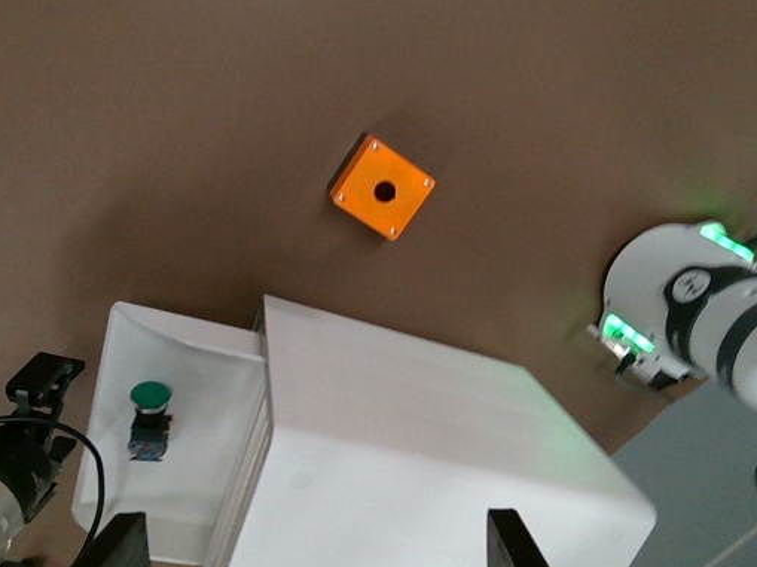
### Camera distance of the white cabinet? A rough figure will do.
44 cm

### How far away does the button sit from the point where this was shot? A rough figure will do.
58 cm

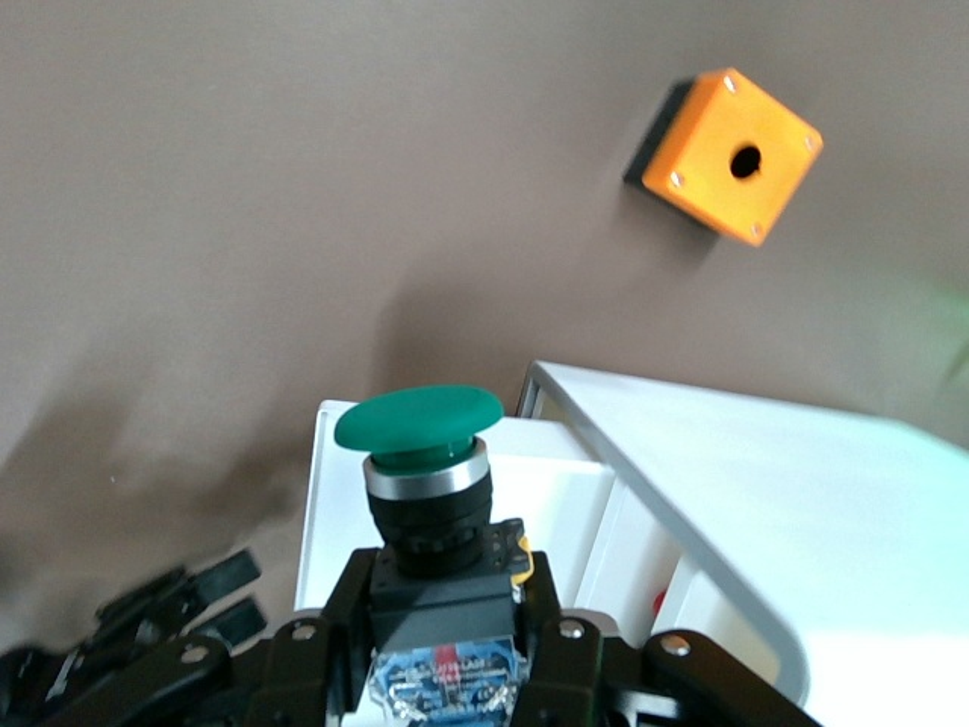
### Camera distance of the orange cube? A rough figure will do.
34 cm

